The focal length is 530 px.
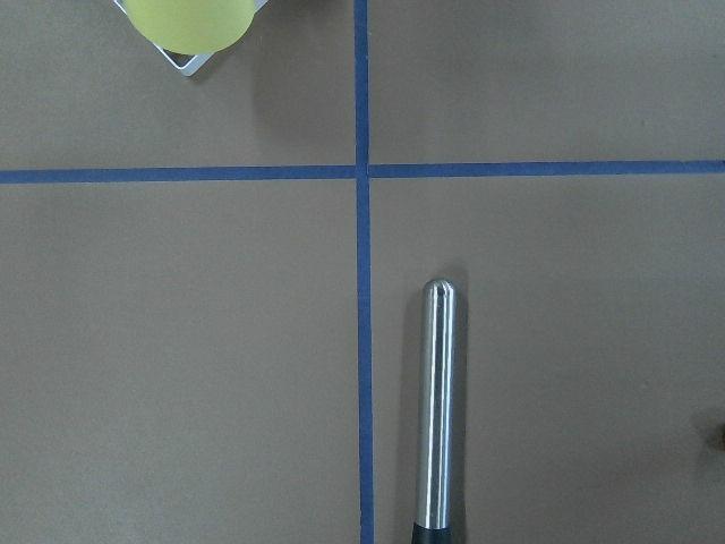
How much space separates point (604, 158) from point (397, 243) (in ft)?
0.534

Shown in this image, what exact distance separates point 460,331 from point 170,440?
22.9 centimetres

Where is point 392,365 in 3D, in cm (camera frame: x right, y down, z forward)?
(2.2, 6.6, 38.6)

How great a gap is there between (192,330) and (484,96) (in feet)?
0.898

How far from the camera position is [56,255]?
1.277ft

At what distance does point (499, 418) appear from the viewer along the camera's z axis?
38.6cm

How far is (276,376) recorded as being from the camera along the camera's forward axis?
1.273 feet

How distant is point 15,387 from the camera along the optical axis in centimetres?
39.1

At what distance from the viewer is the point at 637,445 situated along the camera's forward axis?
384 mm

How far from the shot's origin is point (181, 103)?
1.269 ft

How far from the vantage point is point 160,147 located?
0.388 meters

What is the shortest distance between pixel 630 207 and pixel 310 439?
0.288 m

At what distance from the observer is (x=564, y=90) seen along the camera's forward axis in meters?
0.383

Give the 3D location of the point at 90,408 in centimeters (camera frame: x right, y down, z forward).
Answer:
(-20.2, 9.9, 39.0)

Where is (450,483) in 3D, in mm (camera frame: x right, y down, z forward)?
(64, 152, 386)

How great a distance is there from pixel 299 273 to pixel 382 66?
0.163 metres

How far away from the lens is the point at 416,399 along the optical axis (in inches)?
15.20

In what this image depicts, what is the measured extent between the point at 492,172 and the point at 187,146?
0.735ft
